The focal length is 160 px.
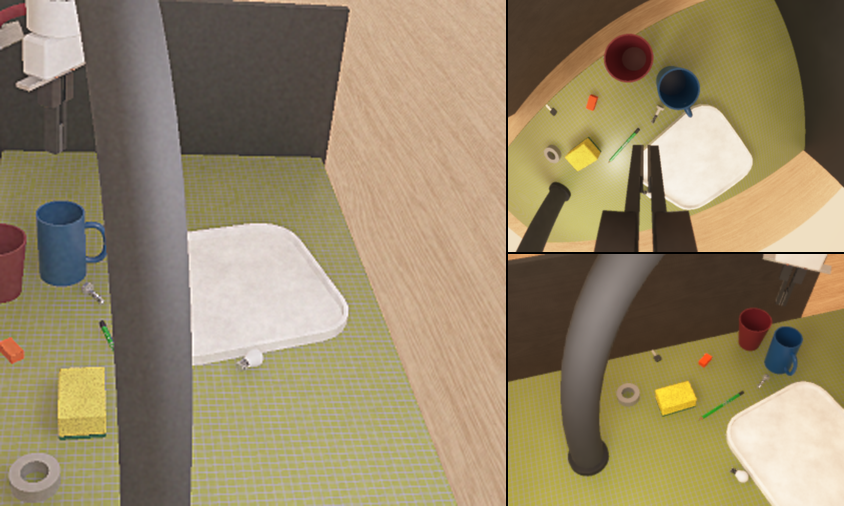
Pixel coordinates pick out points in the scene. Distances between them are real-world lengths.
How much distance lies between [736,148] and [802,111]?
0.999 feet

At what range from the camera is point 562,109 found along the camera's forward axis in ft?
1.118

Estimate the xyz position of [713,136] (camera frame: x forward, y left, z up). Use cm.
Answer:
(42.9, -10.4, -2.9)

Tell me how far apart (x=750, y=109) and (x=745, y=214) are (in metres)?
1.964

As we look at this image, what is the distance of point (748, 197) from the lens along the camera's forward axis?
1.607 meters

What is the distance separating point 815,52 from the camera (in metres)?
0.284

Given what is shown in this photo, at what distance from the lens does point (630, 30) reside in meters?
0.830

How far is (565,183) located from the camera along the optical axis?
0.436 metres

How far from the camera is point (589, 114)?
0.358 metres

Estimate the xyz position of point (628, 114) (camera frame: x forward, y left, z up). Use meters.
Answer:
(0.374, 0.115, 0.029)

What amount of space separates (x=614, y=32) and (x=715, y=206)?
184.9 centimetres

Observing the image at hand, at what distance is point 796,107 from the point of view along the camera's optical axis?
44.0 centimetres

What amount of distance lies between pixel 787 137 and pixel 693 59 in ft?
1.433

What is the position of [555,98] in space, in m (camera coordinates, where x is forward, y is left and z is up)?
(0.325, 0.310, 0.075)

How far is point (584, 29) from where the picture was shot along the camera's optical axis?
63.5 centimetres

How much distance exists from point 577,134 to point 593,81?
158mm

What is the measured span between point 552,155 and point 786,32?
0.812 meters

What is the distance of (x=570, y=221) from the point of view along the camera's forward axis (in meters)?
0.531
